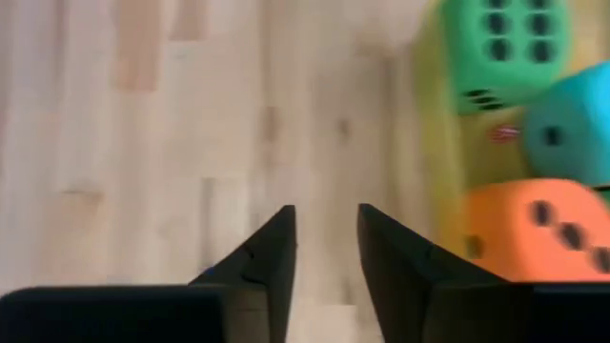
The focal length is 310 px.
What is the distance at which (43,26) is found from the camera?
0.28 metres

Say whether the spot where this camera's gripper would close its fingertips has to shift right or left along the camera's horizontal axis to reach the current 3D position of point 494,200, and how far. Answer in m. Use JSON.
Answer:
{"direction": "right", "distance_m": 0.115}

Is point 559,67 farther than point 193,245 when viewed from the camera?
No

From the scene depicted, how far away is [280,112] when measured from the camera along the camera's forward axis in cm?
28.2

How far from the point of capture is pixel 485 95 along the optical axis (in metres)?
0.23

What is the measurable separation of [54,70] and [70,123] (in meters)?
0.05

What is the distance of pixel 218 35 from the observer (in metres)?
0.29

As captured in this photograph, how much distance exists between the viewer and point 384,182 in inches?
10.91

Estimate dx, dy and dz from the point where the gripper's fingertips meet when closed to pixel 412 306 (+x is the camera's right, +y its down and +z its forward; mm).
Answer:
(13, 10, -43)

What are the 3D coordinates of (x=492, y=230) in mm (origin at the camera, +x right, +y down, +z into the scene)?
(122, 38, 200)

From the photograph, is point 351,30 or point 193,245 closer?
point 193,245

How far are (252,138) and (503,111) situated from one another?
233 mm

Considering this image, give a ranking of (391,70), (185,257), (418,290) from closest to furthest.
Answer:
1. (418,290)
2. (185,257)
3. (391,70)

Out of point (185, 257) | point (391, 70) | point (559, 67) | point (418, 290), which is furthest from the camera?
point (391, 70)

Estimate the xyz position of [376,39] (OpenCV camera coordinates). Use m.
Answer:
(0.067, -0.124, 0.292)

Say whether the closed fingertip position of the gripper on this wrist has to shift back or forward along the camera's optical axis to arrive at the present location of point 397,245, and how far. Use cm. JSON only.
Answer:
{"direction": "back", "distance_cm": 3.4}

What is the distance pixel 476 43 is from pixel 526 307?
0.22 m

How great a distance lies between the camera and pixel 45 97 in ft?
0.91

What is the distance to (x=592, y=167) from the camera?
8.51 inches

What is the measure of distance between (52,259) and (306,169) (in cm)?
23.1

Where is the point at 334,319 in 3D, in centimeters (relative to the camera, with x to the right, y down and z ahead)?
(2.5, 12.6, 26.3)

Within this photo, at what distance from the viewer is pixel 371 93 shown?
0.937 feet

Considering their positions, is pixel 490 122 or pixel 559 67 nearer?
pixel 559 67

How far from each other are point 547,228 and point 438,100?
0.11 m

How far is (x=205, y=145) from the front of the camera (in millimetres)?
277

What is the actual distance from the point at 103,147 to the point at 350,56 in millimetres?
238

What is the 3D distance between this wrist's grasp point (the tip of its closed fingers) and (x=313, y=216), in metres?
0.17
